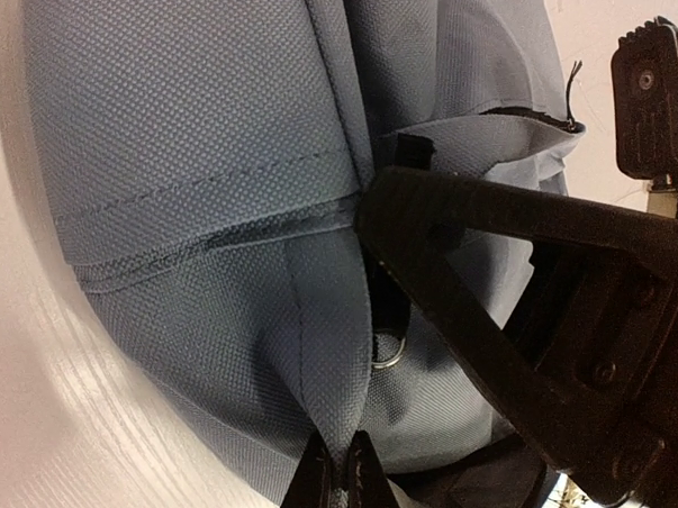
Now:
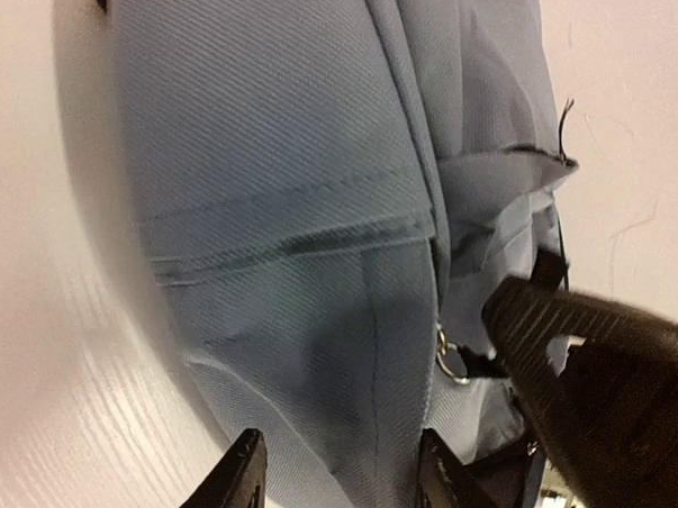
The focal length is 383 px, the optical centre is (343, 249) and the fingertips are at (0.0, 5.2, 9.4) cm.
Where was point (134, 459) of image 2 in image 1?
[128, 477]
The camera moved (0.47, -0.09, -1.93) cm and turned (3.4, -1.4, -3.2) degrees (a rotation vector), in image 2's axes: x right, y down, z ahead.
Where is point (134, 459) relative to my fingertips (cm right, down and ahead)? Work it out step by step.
Match in image 1: (128, 477)
Lens distortion: too large to triangulate
Depth ~ 11.8 cm
Right of the camera ~ -8.1 cm
Down from the camera ~ 8.1 cm
From the fingertips = (right, down, depth) - fingertips = (-8.1, 8.1, 11.8) - (0.0, 5.2, 9.4) = (-8.1, 2.9, 2.4) cm
Between the fingers? no
